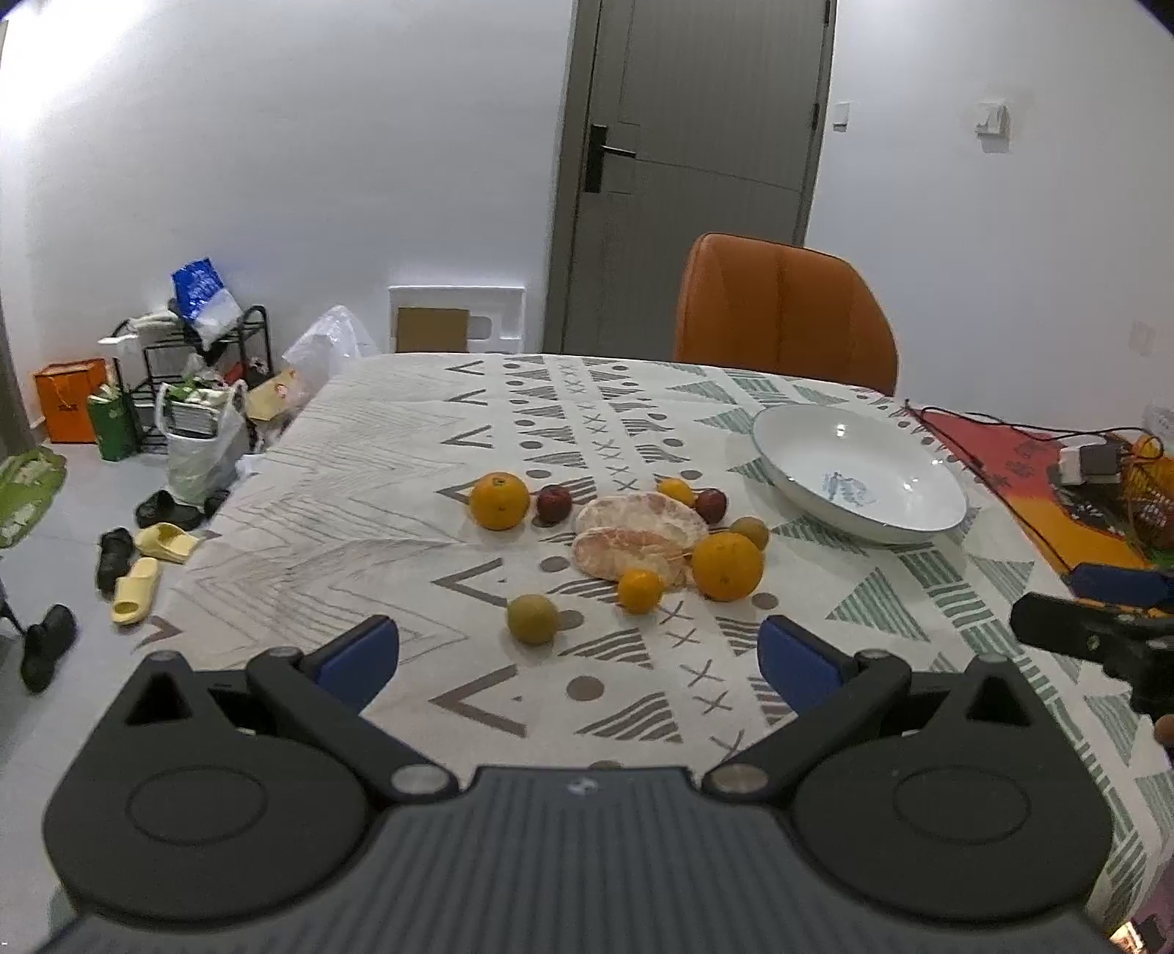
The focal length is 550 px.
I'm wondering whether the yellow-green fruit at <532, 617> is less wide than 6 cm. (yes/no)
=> Yes.
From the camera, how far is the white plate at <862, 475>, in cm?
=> Roughly 46.5 cm.
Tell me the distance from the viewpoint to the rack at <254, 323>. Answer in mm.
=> Roughly 1588 mm.
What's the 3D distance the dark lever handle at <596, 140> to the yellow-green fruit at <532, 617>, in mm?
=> Roughly 1693 mm.
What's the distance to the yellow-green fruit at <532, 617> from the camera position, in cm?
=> Roughly 27.2 cm.
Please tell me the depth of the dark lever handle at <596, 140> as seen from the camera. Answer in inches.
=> Roughly 58.5 in.
